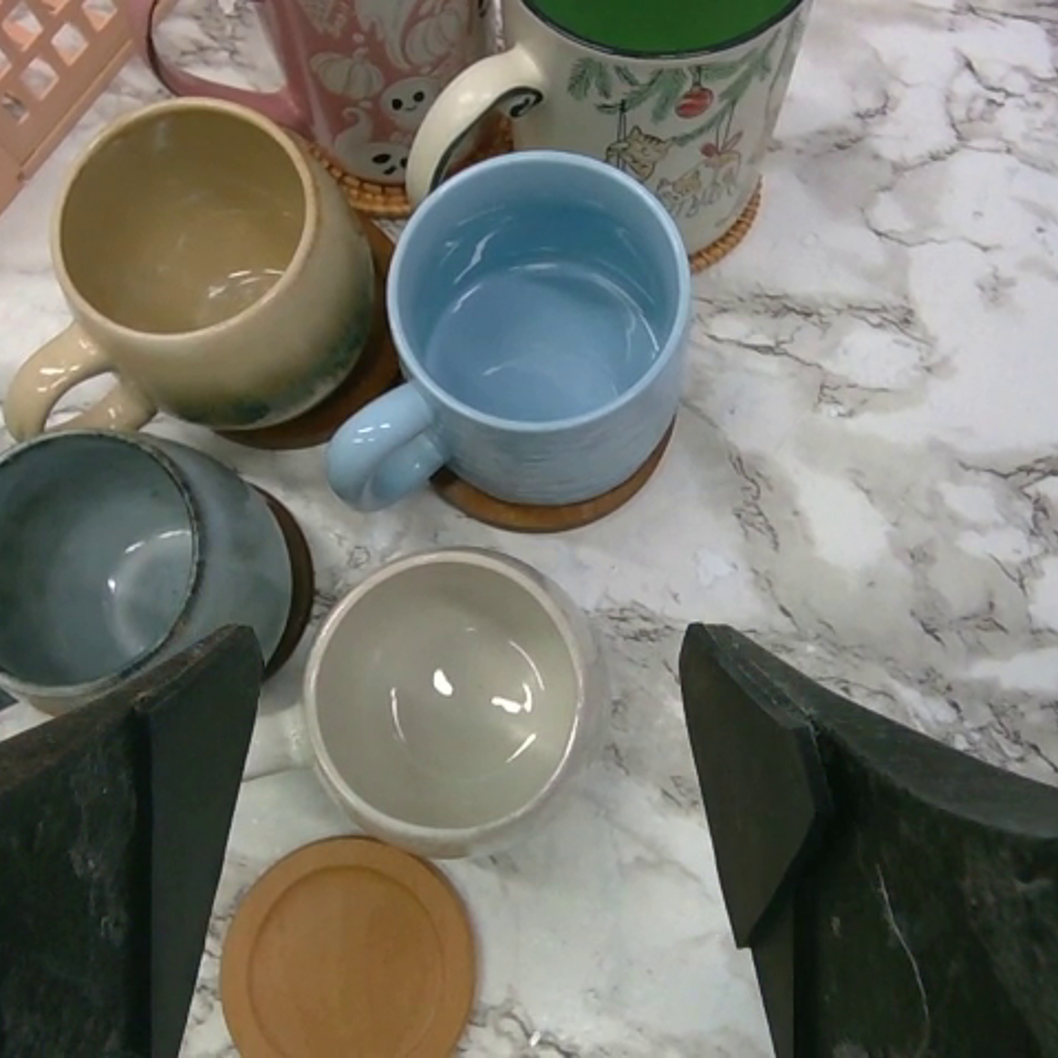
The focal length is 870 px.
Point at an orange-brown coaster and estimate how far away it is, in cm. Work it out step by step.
Position in the image: (351, 946)
Opposite edges: (223, 947), (474, 947)
Size in the image = 474 - 223 = 251 px
True size: about 8.9 cm
Depth = focal length * true size / size in the image = 870 * 8.9 / 251 = 30.8 cm
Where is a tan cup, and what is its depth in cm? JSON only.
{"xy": [212, 258], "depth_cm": 33.3}
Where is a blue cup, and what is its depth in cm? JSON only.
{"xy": [541, 274], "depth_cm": 33.1}
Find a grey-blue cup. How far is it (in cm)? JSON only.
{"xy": [104, 549], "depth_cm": 31.7}
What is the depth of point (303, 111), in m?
0.33
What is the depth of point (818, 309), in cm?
35.8
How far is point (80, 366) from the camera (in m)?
0.27
